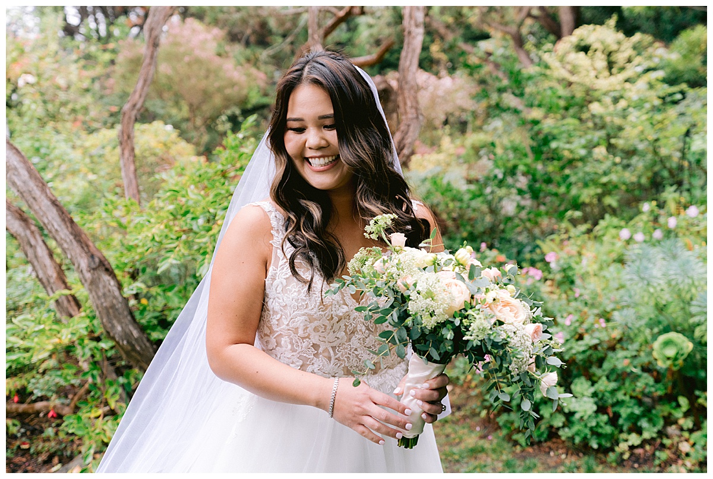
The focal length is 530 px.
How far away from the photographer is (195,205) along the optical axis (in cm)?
281

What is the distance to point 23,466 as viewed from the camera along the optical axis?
3.31 m

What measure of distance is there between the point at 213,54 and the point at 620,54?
5027mm

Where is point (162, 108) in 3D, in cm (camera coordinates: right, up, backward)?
(-259, 175, -700)

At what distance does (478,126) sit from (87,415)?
5.62 m

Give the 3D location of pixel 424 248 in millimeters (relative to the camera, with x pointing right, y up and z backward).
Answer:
(242, -33, -1864)

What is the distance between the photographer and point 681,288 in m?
3.43

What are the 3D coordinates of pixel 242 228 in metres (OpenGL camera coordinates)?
(-0.35, 0.03, -1.62)

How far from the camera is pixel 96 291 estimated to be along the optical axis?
2.86 metres

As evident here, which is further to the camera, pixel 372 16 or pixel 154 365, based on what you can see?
pixel 372 16

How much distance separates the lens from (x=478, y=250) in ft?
16.3

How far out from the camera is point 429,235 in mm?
1942

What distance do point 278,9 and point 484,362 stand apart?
7053 millimetres

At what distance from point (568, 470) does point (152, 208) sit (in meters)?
3.12

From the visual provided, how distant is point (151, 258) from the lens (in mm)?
3141

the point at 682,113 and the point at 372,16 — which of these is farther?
the point at 372,16

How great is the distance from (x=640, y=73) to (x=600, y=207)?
171 centimetres

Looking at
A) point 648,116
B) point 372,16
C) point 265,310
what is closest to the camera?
point 265,310

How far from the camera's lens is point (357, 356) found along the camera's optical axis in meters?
1.73

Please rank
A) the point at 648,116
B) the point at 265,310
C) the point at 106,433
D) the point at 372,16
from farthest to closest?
the point at 372,16
the point at 648,116
the point at 106,433
the point at 265,310

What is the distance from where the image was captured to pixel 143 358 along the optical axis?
2996 millimetres

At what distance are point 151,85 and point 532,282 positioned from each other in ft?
18.1

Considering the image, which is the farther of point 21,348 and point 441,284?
point 21,348
